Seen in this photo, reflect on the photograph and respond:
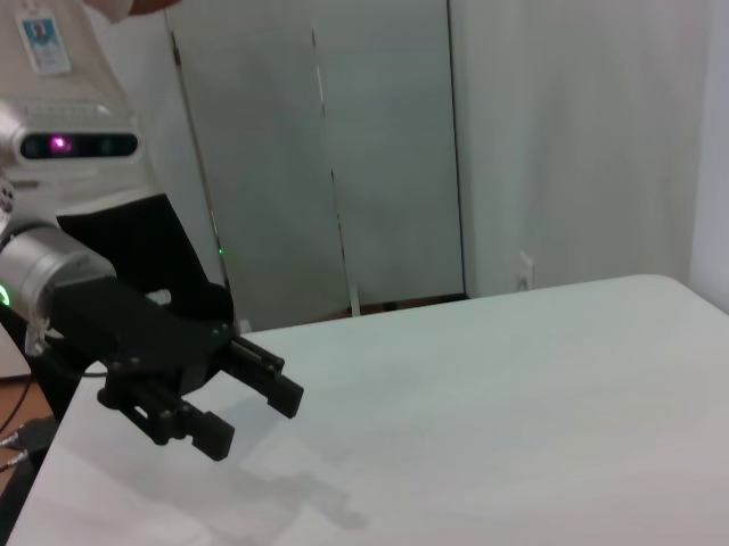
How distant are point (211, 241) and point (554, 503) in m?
1.691

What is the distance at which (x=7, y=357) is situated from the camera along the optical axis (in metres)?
2.230

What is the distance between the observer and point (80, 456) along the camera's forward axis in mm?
542

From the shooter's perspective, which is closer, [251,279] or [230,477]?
[230,477]

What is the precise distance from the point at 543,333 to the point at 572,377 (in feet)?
0.256

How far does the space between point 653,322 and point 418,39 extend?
1.309 m

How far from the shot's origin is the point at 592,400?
56.8cm

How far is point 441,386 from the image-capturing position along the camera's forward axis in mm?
600

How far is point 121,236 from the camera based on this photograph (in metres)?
1.373

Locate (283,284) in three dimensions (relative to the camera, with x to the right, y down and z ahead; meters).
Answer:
(-0.276, 0.029, 2.132)

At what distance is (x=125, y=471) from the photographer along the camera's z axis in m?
0.523

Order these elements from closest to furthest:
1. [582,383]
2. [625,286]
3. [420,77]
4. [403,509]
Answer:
1. [403,509]
2. [582,383]
3. [625,286]
4. [420,77]

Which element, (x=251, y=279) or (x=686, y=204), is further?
(x=251, y=279)

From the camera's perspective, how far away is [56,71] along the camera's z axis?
1250mm

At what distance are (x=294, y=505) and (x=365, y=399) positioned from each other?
0.133m

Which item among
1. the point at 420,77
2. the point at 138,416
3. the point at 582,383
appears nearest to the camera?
the point at 138,416

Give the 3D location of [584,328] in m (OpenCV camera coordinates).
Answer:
(0.209, 0.052, 0.680)

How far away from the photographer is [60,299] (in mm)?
412

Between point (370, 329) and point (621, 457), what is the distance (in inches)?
11.16

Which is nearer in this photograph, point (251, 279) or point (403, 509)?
point (403, 509)

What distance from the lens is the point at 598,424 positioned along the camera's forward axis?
21.23 inches

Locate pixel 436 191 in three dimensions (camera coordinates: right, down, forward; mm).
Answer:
(188, -245, 2003)

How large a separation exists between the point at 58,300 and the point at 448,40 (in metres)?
1.583
